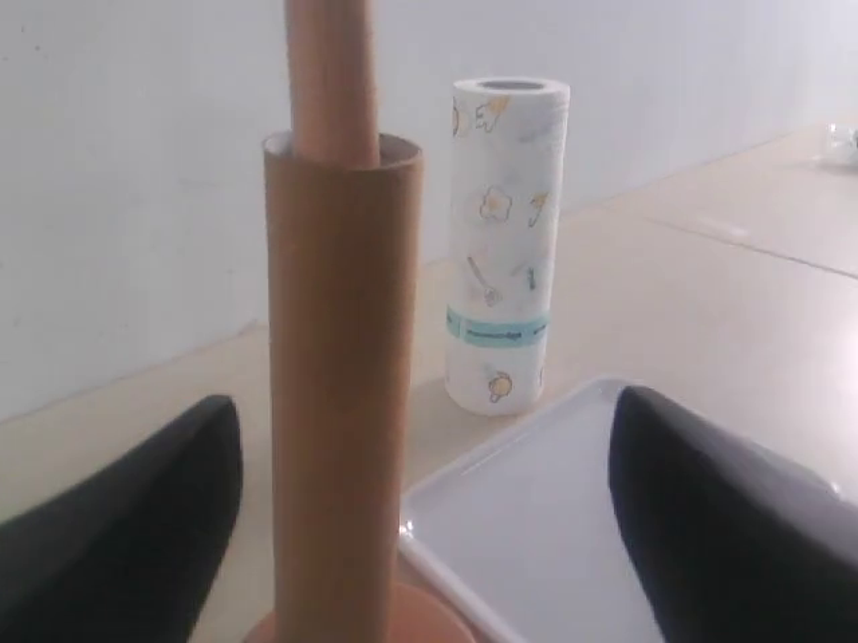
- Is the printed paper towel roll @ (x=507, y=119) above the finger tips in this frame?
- yes
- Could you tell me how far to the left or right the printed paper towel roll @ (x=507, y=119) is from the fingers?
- 5.2 cm right
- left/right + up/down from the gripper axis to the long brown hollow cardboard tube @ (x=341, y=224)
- 2.7 cm left, 2.3 cm up
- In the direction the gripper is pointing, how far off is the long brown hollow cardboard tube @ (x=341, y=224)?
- 8.6 cm
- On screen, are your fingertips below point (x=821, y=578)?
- no
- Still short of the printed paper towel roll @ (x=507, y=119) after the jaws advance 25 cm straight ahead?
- yes
